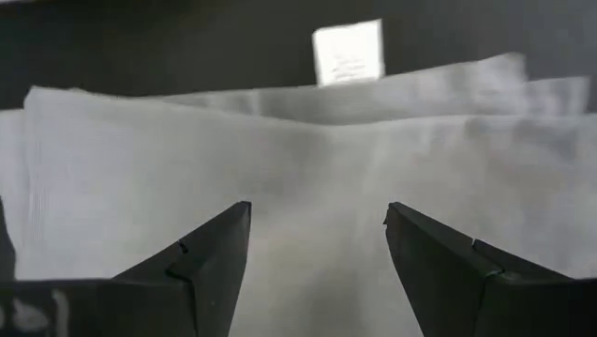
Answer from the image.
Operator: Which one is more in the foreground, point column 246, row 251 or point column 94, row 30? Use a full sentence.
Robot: In this photo, of point column 246, row 251 and point column 94, row 30, the one closer to the camera is point column 246, row 251.
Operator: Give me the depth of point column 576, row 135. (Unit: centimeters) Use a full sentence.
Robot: The distance from the camera to point column 576, row 135 is 14.1 centimeters.
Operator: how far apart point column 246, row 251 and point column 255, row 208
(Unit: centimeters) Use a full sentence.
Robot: A string stretched from point column 246, row 251 to point column 255, row 208 would measure 4.3 centimeters.
